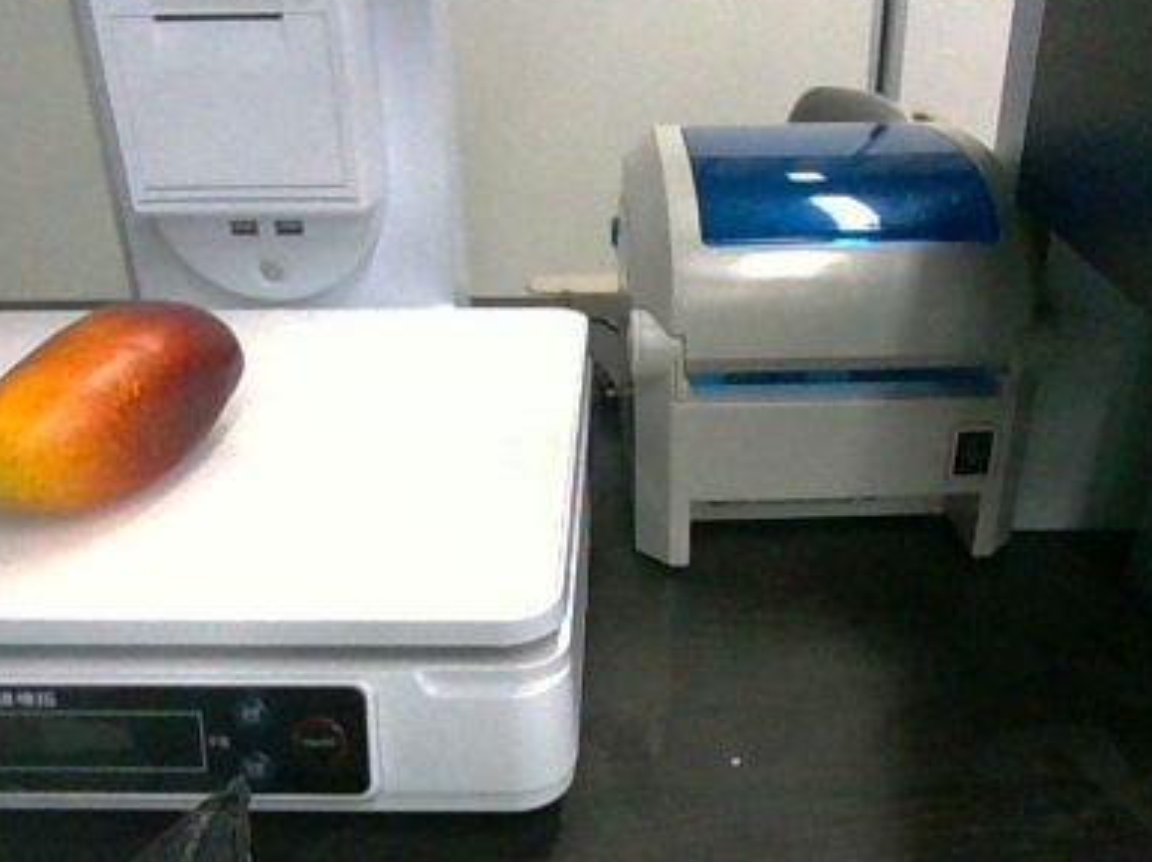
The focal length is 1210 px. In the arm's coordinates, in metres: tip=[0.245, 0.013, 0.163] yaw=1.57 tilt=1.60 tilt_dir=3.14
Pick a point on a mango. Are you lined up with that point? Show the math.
Mango: pixel (88, 407)
Going straight down, the gripper lands: below the picture
Gap right in the picture ≈ -0.183 m
Gap up in the picture ≈ 0.289 m
Picture right, in the arm's axes = (cos(yaw), sin(yaw)) = (cos(1.57), sin(1.57)) = (0.001, 1.000)
Picture up, in the arm's axes = (-sin(yaw), cos(yaw)) = (-1.000, 0.001)
Move = gap right × picture right + gap up × picture up = -0.183 × (0.001, 1.000) + 0.289 × (-1.000, 0.001) = (-0.289, -0.183) m
Goal = tip + move = (0.245, 0.013) + (-0.289, -0.183) = (-0.044, -0.170) m
Distance to move = √((-0.289)² + (-0.183)²) = 0.342 m
Lined up (within 0.02 m)? 0.342 ≥ 0.02, so no
